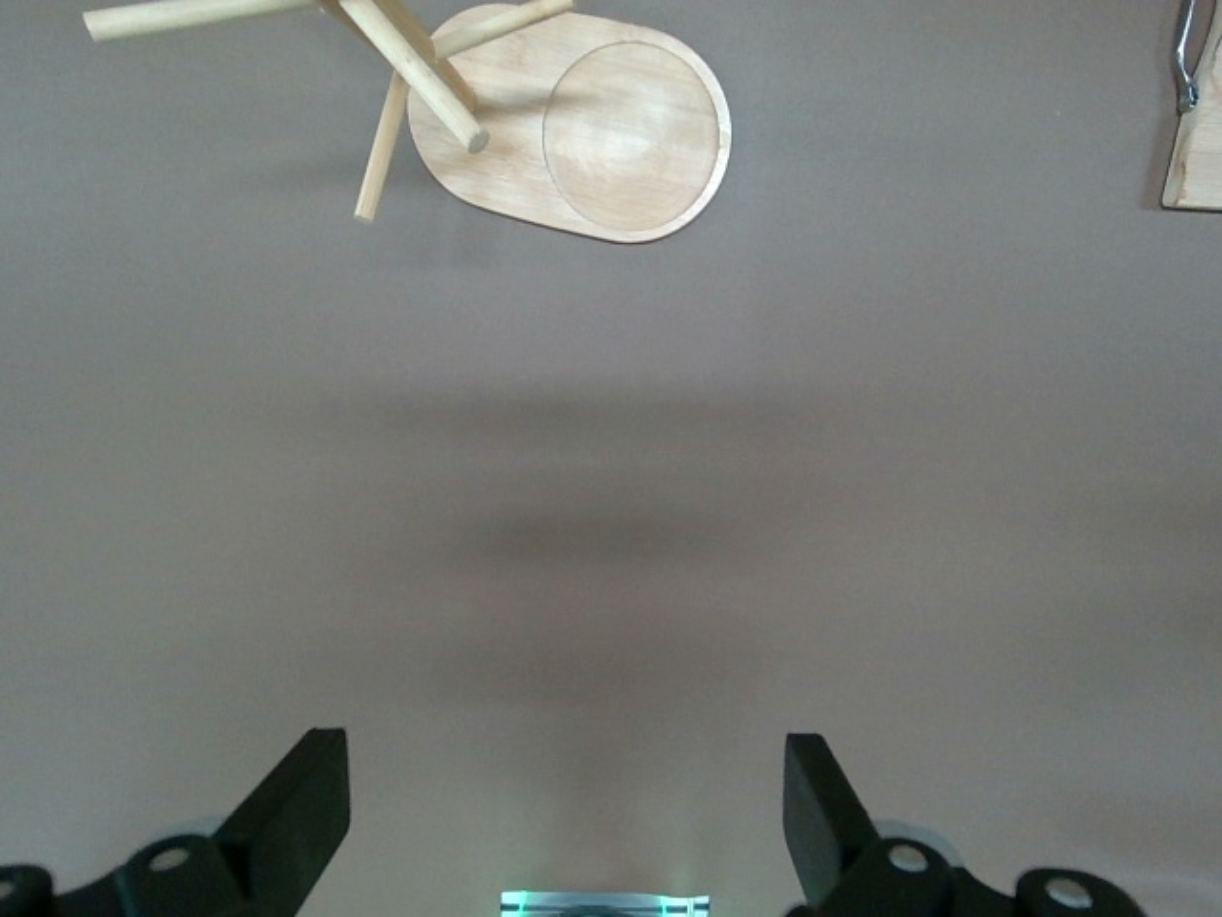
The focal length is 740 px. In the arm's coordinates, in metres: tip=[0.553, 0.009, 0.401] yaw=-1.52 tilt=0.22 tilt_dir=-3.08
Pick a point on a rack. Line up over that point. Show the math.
Rack: at (594, 125)
Spot straight below the gripper: (600, 385)
Offset right in the picture ≈ 0.002 m
Offset up in the picture ≈ 0.176 m
Picture right, in the arm's axes = (cos(yaw), sin(yaw)) = (cos(-1.52), sin(-1.52)) = (0.051, -0.999)
Picture up, in the arm's axes = (-sin(yaw), cos(yaw)) = (0.999, 0.051)
Move = offset right · picture right + offset up · picture up = 0.002 · (0.051, -0.999) + 0.176 · (0.999, 0.051) = (0.176, 0.007) m
New position = tip + move = (0.553, 0.009) + (0.176, 0.007) = (0.729, 0.016) m
Distance to move = √(0.176² + 0.007²) = 0.176 m
Already lined up (within 0.02 m)? 0.176 ≥ 0.02, so no
